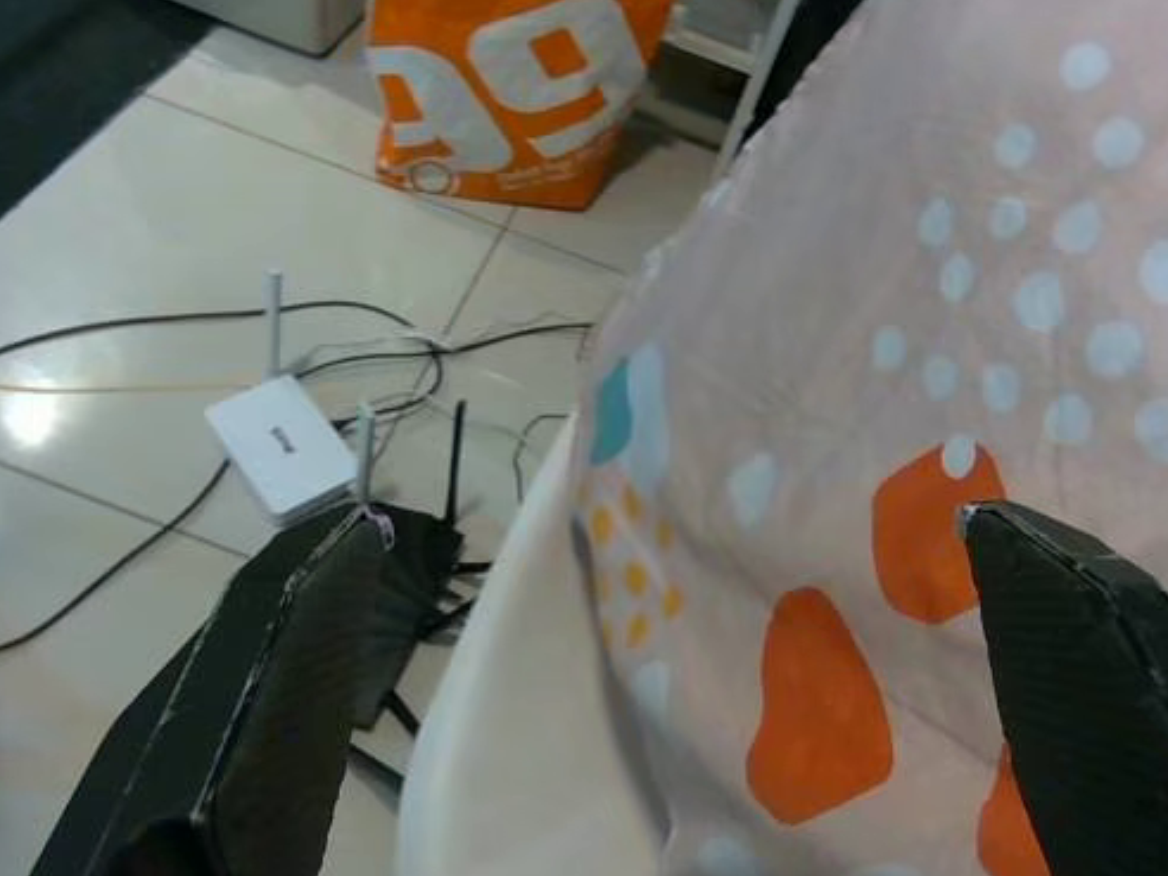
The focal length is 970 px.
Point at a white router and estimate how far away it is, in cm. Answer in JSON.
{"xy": [288, 452], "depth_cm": 96.7}
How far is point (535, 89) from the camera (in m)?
1.145
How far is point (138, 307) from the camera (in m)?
1.061
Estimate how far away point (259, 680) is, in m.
0.078
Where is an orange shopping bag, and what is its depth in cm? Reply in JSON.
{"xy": [521, 10], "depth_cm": 108.3}
